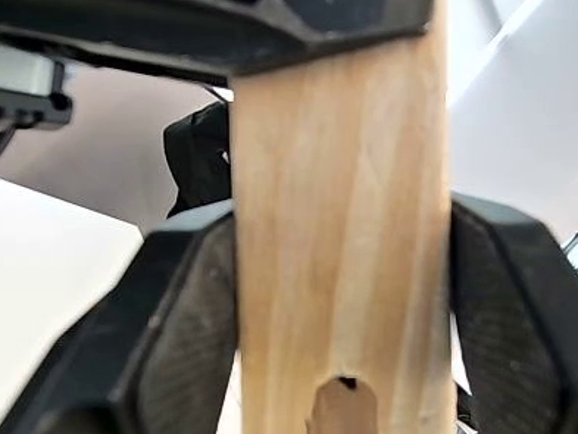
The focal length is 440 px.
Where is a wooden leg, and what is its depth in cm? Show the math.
Position in the image: (337, 139)
Edge pixels: (234, 173), (446, 170)
Size in the image = √((446 - 234)² + (173 - 170)²) = 212 px
Real size ≈ 3.9 cm
Depth = focal length × real size / size in the image = 440 × 3.9 / 212 = 8.1 cm
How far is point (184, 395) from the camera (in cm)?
6.4
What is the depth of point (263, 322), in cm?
8.3
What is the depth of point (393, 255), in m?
0.08
